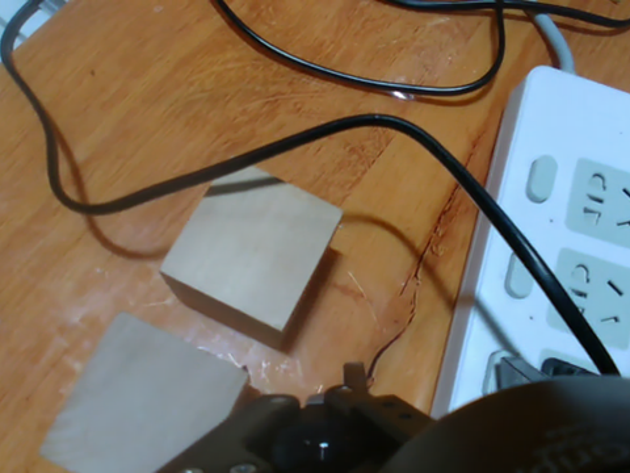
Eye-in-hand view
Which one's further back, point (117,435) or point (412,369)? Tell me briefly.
Farther: point (412,369)
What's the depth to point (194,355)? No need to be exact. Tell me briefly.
Close to 0.20 metres.
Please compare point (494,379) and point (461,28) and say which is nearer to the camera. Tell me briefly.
Point (494,379), it seems.
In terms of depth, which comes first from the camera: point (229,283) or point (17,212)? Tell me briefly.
Point (229,283), I think.
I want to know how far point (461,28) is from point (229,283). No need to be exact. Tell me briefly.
Around 0.19 metres.
